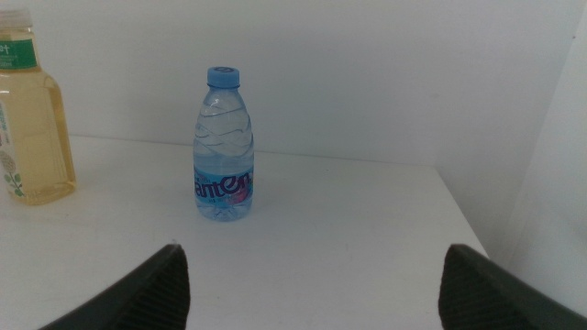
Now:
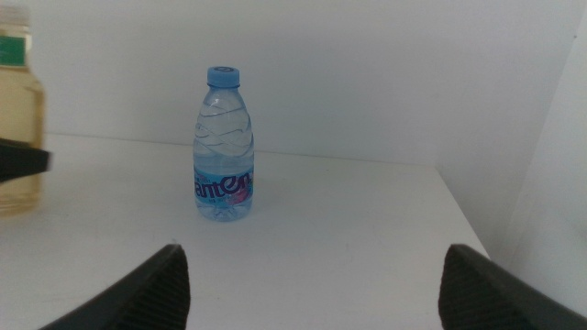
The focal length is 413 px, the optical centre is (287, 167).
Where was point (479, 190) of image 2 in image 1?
[478, 190]
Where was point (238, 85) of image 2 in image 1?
[237, 86]
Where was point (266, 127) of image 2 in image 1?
[266, 127]
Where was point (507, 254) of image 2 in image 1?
[507, 254]
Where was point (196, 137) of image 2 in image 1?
[196, 138]
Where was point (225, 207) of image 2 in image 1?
[224, 207]
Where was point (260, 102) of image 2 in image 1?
[260, 102]
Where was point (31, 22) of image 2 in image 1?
[32, 22]
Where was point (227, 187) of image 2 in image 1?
[226, 187]
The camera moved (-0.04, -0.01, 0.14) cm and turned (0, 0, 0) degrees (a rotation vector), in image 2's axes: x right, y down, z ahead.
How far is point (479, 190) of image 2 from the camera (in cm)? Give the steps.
In image 1: (478, 190)
Lens distortion: small
With the camera's turn undone = (478, 190) rotated by (0, 0, 0) degrees = (478, 190)
Disparity in x = 478 − 479 = -1 px, too small to triangulate
Depth ≈ 66.2 cm
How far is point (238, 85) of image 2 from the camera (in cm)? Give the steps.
In image 1: (237, 86)
Lens distortion: small
With the camera's turn undone = (237, 86) rotated by (0, 0, 0) degrees = (237, 86)
Disparity in x = 237 − 238 = -1 px, too small to triangulate
Depth ≈ 42.0 cm
